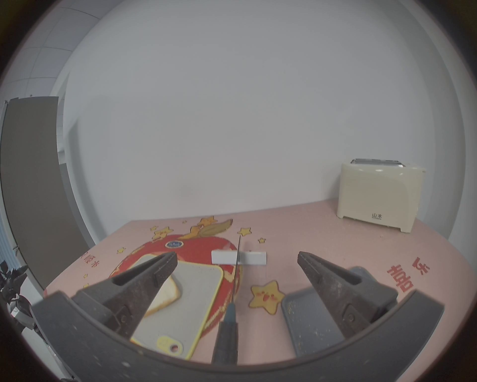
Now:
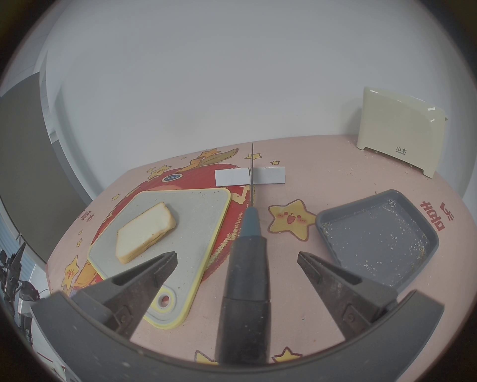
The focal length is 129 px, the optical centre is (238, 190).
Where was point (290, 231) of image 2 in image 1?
[264, 307]
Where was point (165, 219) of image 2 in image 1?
[172, 290]
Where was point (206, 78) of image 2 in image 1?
[207, 155]
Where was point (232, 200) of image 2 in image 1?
[224, 278]
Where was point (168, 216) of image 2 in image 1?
[174, 288]
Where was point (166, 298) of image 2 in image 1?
[176, 346]
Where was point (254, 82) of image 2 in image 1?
[247, 162]
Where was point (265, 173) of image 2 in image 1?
[250, 257]
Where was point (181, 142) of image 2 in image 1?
[183, 206]
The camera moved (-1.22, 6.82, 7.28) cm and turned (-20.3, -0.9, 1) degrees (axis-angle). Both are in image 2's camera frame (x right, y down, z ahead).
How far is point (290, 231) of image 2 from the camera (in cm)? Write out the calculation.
Match in image 1: (264, 307)
Lens distortion: too large to triangulate
Depth by eye ≈ 13.2 cm
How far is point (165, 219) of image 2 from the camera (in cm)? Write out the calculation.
Match in image 1: (172, 290)
Lens distortion: too large to triangulate
Depth by eye ≈ 16.4 cm
